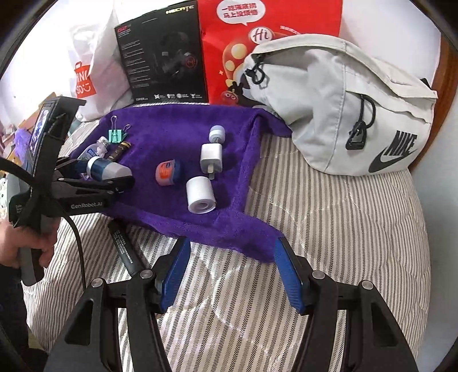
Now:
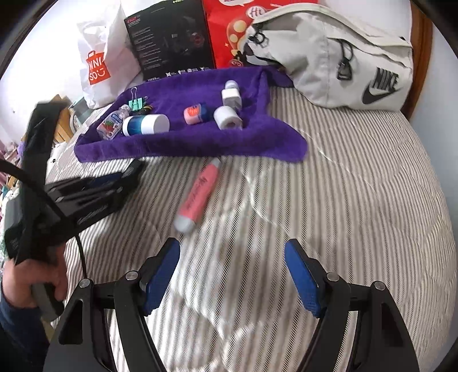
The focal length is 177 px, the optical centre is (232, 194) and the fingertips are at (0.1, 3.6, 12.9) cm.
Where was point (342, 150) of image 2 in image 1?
[328, 240]
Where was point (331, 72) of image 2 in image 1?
[340, 137]
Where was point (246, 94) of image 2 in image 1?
[232, 146]
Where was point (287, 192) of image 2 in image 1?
[251, 297]
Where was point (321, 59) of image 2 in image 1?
[331, 119]
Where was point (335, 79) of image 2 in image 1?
[342, 147]
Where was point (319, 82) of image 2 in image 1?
[322, 146]
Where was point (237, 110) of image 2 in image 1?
[217, 173]
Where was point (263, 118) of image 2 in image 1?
[239, 217]
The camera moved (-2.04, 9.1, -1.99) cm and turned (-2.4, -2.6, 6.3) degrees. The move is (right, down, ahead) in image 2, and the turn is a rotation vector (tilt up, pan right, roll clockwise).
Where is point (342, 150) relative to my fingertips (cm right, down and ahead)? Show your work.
Match in image 1: (328, 240)
Lens distortion: too large to triangulate
Estimated depth ≈ 19.1 cm
Right of the camera ≈ 14.1 cm
Down from the camera ≈ -5.7 cm
From the fingertips = (right, down, depth) − fingertips = (14.1, -5.7, 19.1) − (0.1, 3.6, 12.9) = (14.0, -9.3, 6.2) cm
Is that point where the fingertips would close? no
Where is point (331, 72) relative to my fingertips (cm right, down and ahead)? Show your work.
Match in image 1: (340, 137)
Lens distortion: too large to triangulate
Estimated depth ≈ 17.9 cm
Right of the camera ≈ 14.3 cm
Down from the camera ≈ -17.7 cm
From the fingertips = (right, down, depth) − fingertips = (14.3, -17.7, 17.9) − (0.1, 3.6, 12.9) = (14.2, -21.3, 5.0) cm
Is that point where the fingertips would close? no
